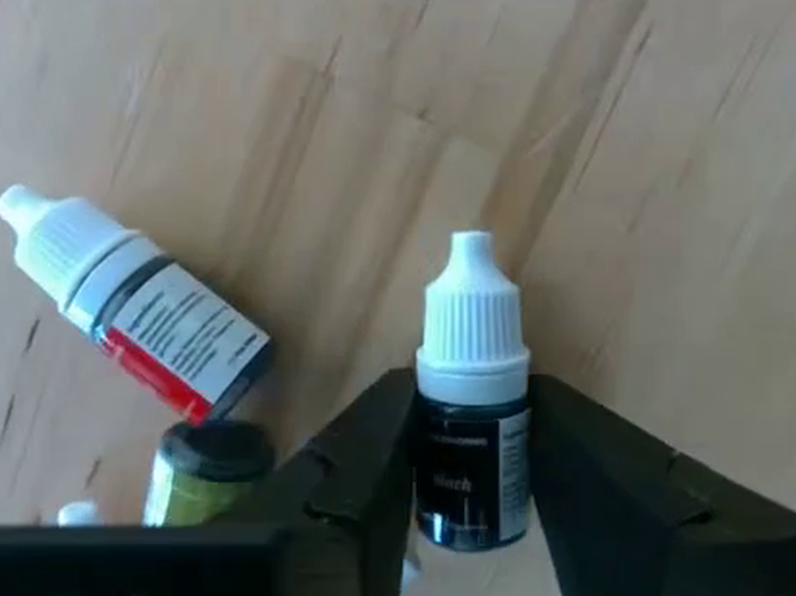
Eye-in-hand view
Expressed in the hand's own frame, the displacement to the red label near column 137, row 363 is 0.050 m to the left, 0.016 m up and 0.017 m back.
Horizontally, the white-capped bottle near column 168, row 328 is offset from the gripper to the left.
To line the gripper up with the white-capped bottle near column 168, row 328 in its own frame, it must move 0.021 m up.
